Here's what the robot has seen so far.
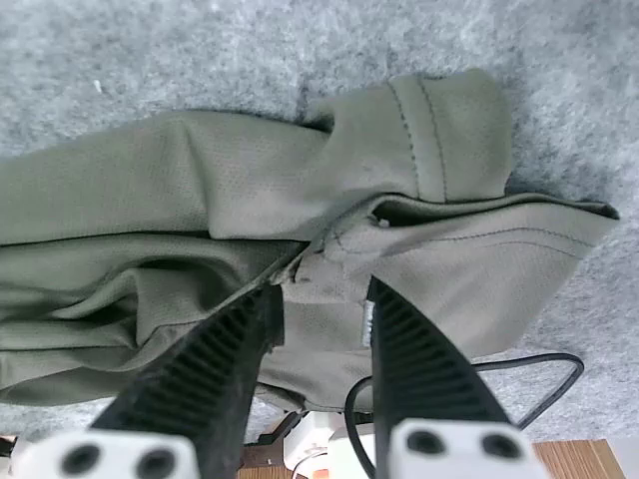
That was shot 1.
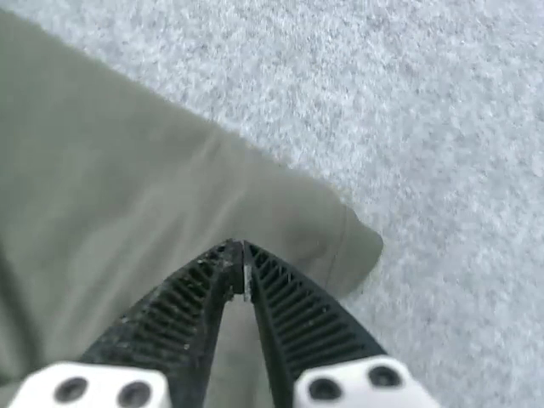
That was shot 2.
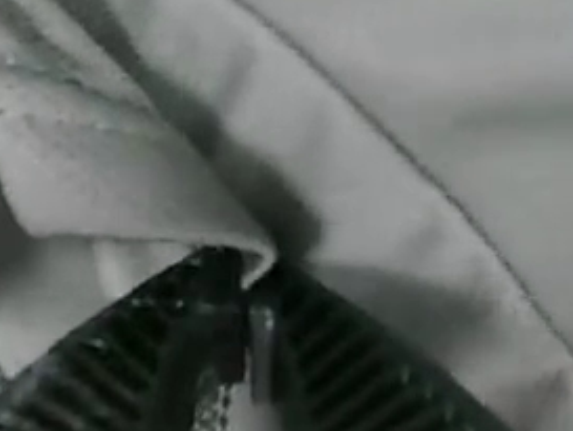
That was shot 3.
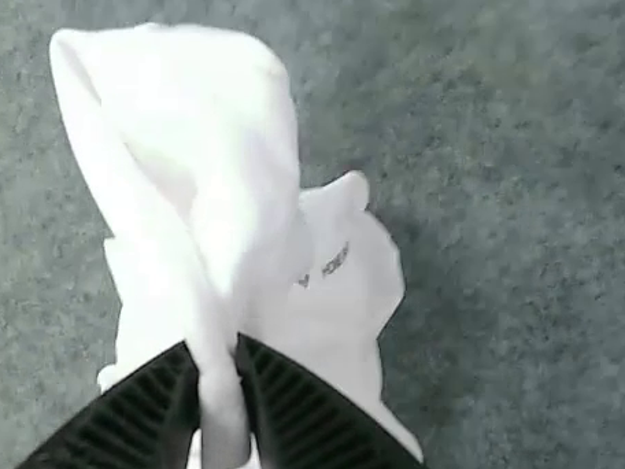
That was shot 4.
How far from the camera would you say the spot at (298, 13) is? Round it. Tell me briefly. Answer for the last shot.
0.26 m.
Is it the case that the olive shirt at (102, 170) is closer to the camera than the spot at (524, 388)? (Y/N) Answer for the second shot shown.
Y
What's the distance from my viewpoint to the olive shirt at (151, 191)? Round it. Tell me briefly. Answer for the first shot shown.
Its depth is about 0.14 m.
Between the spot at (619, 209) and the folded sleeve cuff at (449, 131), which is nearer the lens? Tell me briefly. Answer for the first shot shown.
The folded sleeve cuff at (449, 131) is in front.
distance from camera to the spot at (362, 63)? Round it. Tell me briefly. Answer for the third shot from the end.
Maybe 0.21 m.
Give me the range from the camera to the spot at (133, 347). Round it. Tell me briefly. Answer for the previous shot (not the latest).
Looks like 0.11 m.
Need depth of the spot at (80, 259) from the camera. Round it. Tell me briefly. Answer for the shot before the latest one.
It's about 0.13 m away.
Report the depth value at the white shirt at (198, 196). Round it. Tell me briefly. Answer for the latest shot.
Depth: 0.14 m.
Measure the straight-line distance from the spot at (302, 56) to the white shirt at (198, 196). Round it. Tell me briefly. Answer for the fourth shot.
Best guess: 0.14 m.
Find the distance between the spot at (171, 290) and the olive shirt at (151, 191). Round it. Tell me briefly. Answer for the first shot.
Just about 0.03 m.
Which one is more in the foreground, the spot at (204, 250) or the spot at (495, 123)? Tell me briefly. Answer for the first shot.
Should be the spot at (495, 123).
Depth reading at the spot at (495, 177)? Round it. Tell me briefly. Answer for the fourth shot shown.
Roughly 0.25 m from the viewpoint.
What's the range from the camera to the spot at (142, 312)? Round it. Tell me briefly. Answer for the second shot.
Roughly 0.09 m from the viewpoint.
